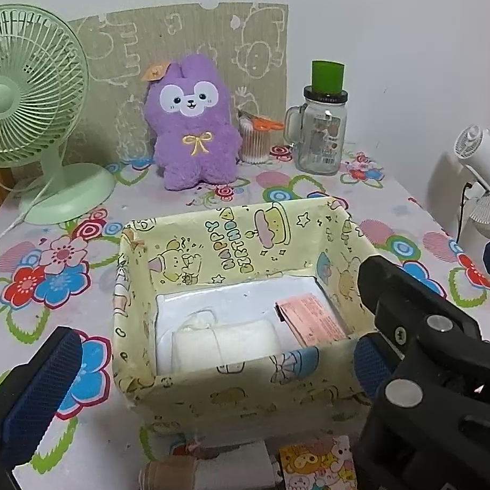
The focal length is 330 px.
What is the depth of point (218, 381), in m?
0.161
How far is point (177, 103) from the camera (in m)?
0.467
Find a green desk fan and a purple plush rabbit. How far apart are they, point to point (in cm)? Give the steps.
Green desk fan: at (8, 80), depth ≈ 28.4 cm
Purple plush rabbit: at (186, 109), depth ≈ 46.6 cm
Difference across the image ≈ 18.8 cm
Depth difference = 46.6 − 28.4 = 18.2 cm
Straight-line distance = √(difference across the image² + depth difference²) = √(18.8² + 18.2²) = 26.2 cm
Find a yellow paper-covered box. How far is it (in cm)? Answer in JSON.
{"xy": [311, 237], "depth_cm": 30.8}
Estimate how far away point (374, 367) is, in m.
0.081
